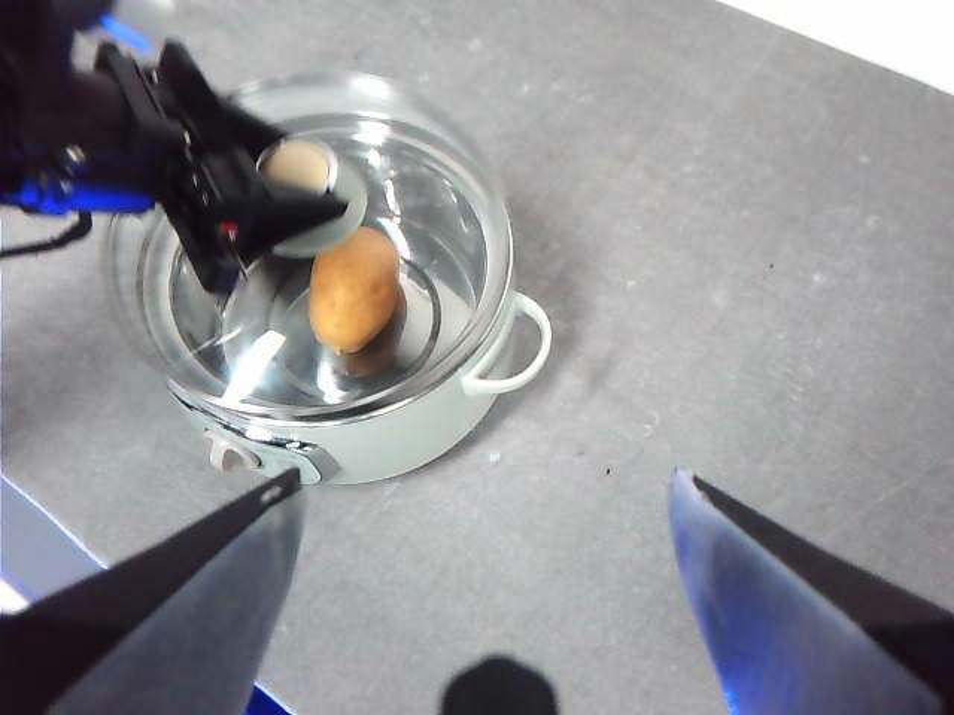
Are my fingertips within 10 cm of the potato seen at (355, 291)? nope
